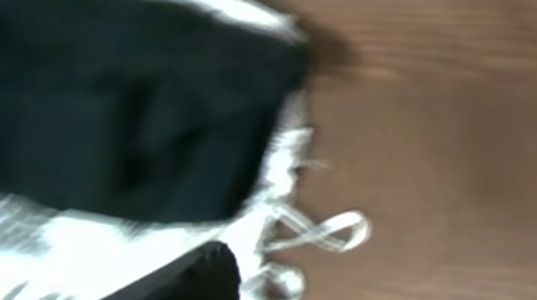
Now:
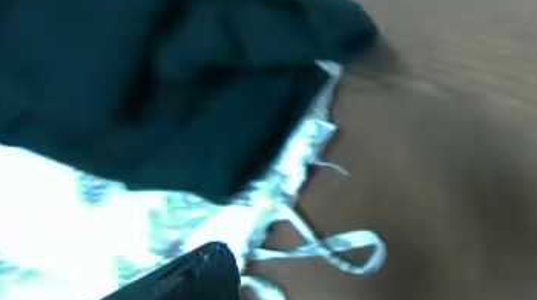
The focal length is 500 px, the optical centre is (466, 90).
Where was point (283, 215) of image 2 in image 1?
[280, 213]
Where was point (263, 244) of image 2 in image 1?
[275, 237]
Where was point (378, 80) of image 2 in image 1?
[341, 74]
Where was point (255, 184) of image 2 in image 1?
[247, 201]
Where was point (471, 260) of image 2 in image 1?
[441, 220]
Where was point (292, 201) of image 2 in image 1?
[290, 198]
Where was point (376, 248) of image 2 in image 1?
[358, 227]
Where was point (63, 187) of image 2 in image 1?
[108, 237]
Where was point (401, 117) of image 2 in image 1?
[365, 105]
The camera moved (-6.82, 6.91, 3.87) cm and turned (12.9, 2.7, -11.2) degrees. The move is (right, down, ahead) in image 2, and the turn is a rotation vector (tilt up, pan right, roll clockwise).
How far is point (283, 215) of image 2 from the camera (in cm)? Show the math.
In image 1: (280, 213)
Lens distortion: small
With the camera's turn undone = (280, 213) rotated by (-12.9, -2.7, 11.2) degrees = (203, 298)
Parallax in y = 298 - 215 = 83 px
Pixels from centre = 298 - 90 = 208 px
Depth = (focal length × move down - pixels from centre × move ahead) / parallax = (500 × 6.91 - 208 × 3.87) / 83 = (3455 - 804.96) / 83 = 2650.04 / 83 = 31.9 cm
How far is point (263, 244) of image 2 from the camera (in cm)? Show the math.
In image 1: (275, 237)
Lens distortion: small
With the camera's turn undone = (275, 237) rotated by (-12.9, -2.7, 11.2) degrees = (189, 325)
Parallax in y = 325 - 244 = 81 px
Pixels from centre = 325 - 90 = 235 px
Depth = (focal length × move down - pixels from centre × move ahead) / parallax = (500 × 6.91 - 235 × 3.87) / 81 = (3455 - 909.45) / 81 = 2545.55 / 81 = 31.4 cm
